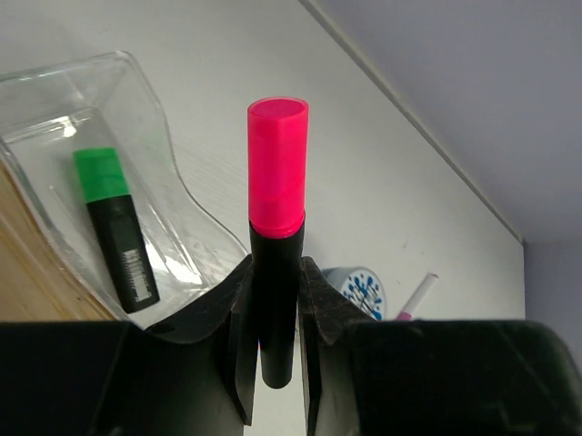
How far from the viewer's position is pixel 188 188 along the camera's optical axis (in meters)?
0.27

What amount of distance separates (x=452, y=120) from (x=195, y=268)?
0.49 meters

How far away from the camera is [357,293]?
0.28m

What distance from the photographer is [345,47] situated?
46.9cm

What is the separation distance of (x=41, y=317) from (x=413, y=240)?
41.6 centimetres

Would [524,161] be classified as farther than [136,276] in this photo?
Yes

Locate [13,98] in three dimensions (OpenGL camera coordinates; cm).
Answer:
(-13.5, 6.0, -17.0)

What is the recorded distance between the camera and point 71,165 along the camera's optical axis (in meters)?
0.22

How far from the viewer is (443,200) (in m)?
0.56

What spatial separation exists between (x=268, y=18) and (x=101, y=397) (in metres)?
0.41

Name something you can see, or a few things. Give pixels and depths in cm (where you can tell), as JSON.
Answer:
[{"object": "pink-capped marker", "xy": [277, 163], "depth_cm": 8.4}, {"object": "green-capped marker", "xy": [114, 227], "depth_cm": 21.6}, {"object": "tan tray", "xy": [27, 272], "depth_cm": 19.5}, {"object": "clear tray", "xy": [145, 100]}]

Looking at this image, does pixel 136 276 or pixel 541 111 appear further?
pixel 541 111

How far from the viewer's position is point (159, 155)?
0.26 metres

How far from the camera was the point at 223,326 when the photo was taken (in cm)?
7.5

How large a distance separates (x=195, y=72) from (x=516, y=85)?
0.44 meters

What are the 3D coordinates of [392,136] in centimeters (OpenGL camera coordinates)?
(13.6, 11.9, -48.8)

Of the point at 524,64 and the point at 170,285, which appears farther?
the point at 524,64

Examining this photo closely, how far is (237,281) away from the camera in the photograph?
110 millimetres
